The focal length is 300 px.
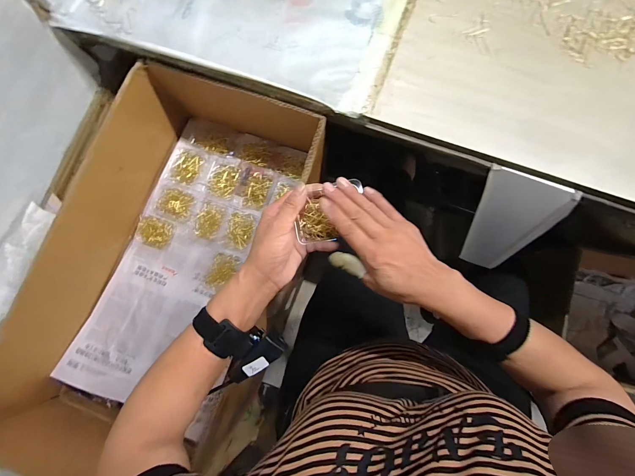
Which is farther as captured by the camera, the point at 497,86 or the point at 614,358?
the point at 614,358

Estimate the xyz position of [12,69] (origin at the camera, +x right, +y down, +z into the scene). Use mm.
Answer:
(-440, -244, 434)

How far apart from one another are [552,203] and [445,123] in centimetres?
18.6

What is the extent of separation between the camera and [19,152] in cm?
48.6

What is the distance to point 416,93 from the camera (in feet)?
1.426

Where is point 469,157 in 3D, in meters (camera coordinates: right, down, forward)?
(0.214, -0.114, 0.424)

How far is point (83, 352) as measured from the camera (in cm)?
53.3

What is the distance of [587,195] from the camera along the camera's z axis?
0.404m

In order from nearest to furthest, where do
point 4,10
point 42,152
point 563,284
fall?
point 4,10
point 42,152
point 563,284

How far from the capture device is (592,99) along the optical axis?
1.358 ft

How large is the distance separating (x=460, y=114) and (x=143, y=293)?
2.037ft

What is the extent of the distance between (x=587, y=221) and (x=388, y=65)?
30.50 inches

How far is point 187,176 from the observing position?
60.2cm

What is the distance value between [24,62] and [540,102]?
745mm

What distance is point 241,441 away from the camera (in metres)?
0.905

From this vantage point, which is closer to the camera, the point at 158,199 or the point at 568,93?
the point at 568,93

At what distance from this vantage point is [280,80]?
17.44 inches

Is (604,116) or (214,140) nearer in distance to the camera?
(604,116)

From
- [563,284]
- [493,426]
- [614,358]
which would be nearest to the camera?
[493,426]

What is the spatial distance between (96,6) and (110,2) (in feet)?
0.077

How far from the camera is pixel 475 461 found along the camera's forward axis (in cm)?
23.5

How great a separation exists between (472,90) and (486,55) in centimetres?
5.3

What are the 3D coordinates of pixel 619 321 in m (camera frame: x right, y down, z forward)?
(0.992, 0.274, 0.987)
